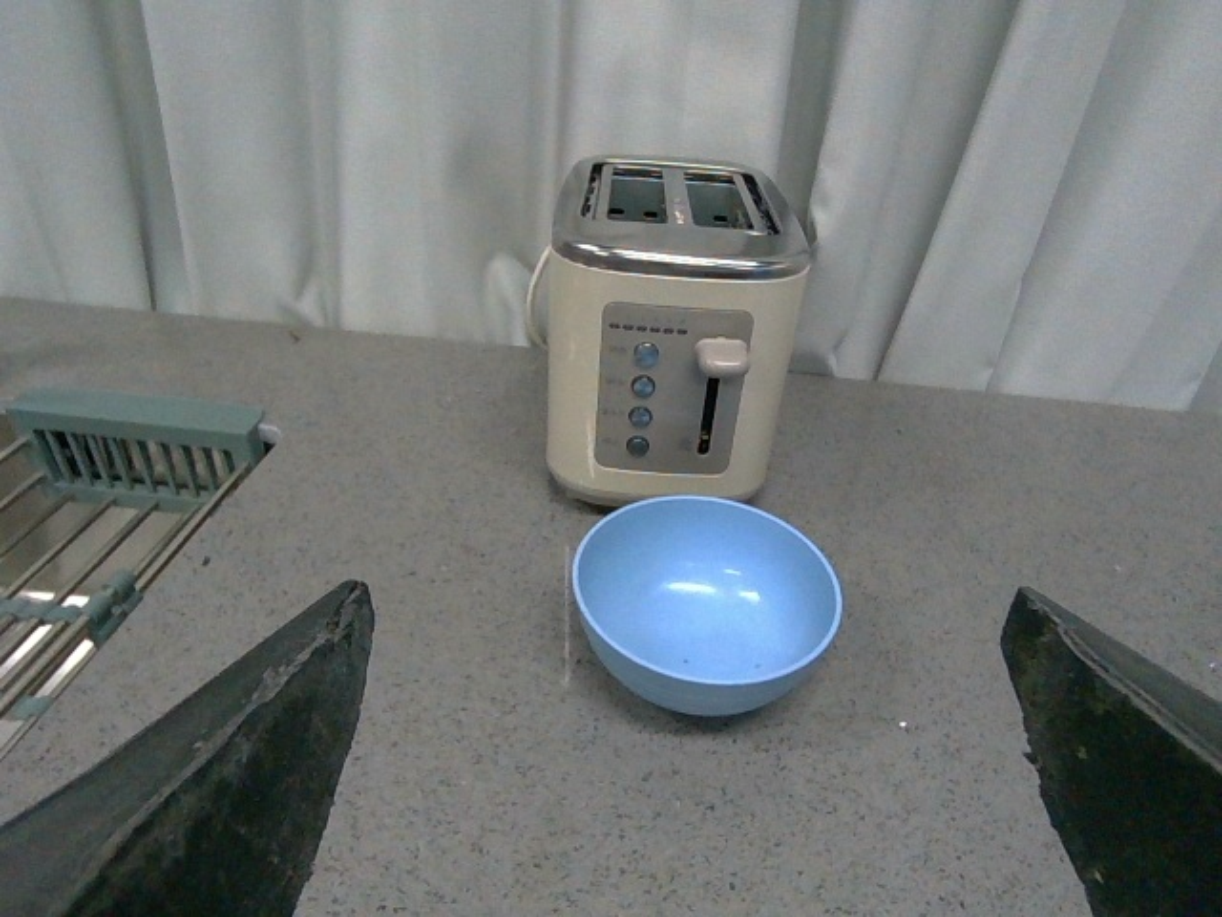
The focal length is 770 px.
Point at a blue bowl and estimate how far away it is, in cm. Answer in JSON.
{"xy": [707, 597], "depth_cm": 43.9}
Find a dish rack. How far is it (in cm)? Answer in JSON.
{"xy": [111, 476], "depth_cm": 61.2}
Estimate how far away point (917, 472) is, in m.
0.583
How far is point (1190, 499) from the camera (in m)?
0.574
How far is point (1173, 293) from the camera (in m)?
0.632
